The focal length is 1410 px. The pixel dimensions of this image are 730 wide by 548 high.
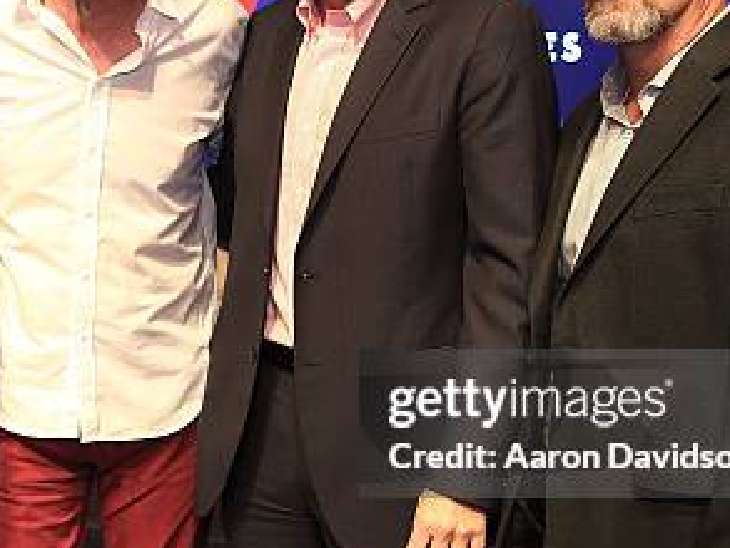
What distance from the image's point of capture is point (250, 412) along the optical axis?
2.15 metres

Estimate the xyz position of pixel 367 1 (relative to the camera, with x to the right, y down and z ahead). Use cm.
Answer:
(0, -40, 210)

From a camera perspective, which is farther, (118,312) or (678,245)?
(118,312)

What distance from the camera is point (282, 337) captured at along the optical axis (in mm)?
2133

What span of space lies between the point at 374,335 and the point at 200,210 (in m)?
0.43

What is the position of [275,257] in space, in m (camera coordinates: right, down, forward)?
(-0.14, -0.02, 2.13)

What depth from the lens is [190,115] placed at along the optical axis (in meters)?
2.24

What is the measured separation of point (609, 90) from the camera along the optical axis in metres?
1.91

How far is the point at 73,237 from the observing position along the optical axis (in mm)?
2166

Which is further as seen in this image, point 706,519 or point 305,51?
point 305,51

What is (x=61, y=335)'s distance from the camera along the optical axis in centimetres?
218

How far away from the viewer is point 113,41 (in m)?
2.22

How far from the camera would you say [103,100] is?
7.13ft

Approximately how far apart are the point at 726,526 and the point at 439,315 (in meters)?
0.53

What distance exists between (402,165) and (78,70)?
55cm

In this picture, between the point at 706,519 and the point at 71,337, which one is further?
the point at 71,337

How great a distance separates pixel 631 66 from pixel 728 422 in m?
0.48

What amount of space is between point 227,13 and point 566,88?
98.5 inches

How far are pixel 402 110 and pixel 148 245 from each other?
471 millimetres

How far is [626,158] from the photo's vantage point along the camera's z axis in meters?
1.79

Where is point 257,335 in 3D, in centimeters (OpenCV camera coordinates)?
(-16, 9, 212)
